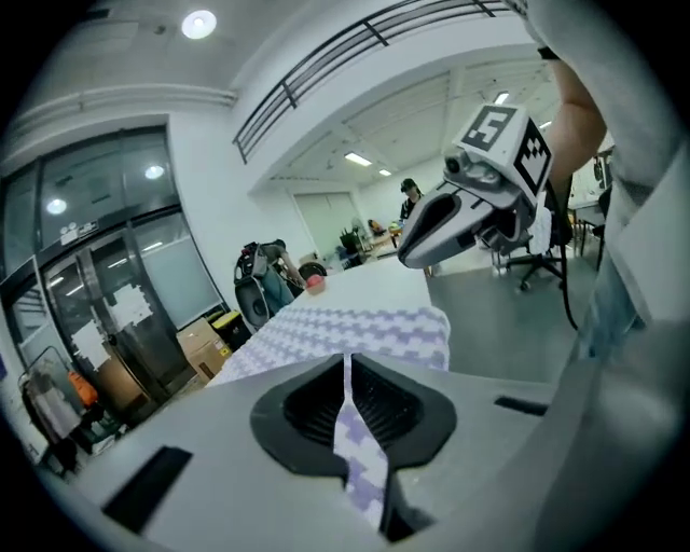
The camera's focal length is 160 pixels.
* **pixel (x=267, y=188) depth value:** 10.9 feet
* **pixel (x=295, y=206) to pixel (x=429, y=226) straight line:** 14.4 feet
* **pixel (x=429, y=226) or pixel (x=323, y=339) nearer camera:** pixel (x=429, y=226)
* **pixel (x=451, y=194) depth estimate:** 0.5 feet
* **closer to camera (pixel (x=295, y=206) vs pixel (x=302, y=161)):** pixel (x=302, y=161)
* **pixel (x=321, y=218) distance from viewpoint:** 16.4 feet
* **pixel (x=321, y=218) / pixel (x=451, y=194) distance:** 17.1 feet
